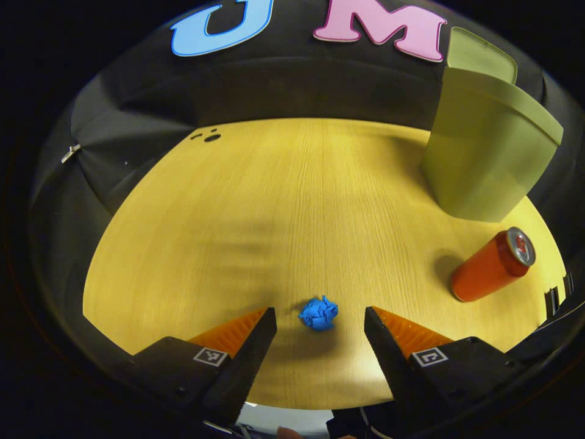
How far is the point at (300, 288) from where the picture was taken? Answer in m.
0.196 m
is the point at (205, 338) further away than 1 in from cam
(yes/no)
Yes
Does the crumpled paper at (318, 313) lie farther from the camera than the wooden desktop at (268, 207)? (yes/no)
No
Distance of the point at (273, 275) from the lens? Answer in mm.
208 mm
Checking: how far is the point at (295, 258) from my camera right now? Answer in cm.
22.2 cm
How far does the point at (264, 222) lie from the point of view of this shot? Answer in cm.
26.0 cm
